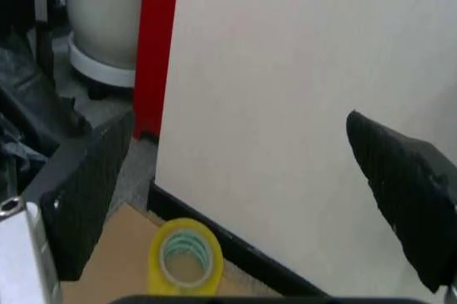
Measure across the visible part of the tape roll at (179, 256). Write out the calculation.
Real span ≈ 12.1 cm
Edge pixels: (148, 256), (222, 256)
Span in the image = 222 - 148 = 74 px
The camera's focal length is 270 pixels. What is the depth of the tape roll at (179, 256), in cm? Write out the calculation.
Distance = focal length × real span / span in the image = 270 × 12.1 / 74 = 44.1 cm
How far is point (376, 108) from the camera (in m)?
0.391
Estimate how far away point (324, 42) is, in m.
0.395
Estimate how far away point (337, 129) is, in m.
0.420
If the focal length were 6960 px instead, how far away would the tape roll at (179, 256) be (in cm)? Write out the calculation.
Distance = focal length × real span / span in the image = 6960 × 12.1 / 74 = 1138.1 cm
